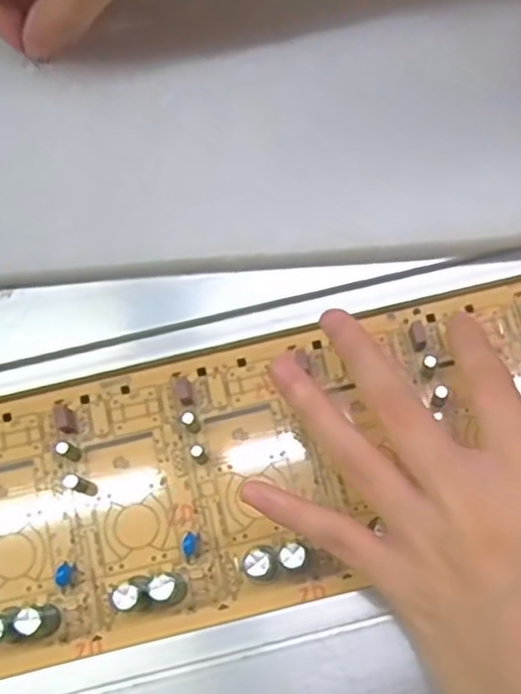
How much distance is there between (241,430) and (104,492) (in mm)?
53

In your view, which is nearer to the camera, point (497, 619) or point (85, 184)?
point (497, 619)

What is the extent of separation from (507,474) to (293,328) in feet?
0.322

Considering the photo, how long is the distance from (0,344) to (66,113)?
3.47 inches

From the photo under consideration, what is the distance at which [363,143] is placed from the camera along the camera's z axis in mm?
280

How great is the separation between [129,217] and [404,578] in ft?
0.520

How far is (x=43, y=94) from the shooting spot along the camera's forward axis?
29.6 centimetres

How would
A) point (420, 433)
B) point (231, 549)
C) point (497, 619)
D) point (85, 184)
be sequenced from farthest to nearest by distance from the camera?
point (85, 184) > point (231, 549) > point (420, 433) > point (497, 619)

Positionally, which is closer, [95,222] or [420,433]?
[420,433]

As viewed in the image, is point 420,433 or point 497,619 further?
point 420,433

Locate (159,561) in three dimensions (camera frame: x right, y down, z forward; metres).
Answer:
(-0.035, 0.075, 0.259)

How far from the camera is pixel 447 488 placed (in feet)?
0.707

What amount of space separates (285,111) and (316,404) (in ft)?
0.380

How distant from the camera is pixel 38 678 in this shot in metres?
0.245

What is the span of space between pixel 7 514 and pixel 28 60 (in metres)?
0.168

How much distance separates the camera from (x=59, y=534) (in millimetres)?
266

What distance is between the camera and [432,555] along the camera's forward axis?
0.696 ft

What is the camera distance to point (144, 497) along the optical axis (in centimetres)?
26.7

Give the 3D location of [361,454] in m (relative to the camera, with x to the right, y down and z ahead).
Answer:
(0.031, 0.033, 0.226)

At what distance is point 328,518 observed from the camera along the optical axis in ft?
0.742

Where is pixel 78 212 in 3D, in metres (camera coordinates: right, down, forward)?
(-0.064, -0.047, 0.281)

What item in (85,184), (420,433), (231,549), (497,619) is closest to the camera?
(497,619)

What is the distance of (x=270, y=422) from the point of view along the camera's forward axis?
0.886 feet
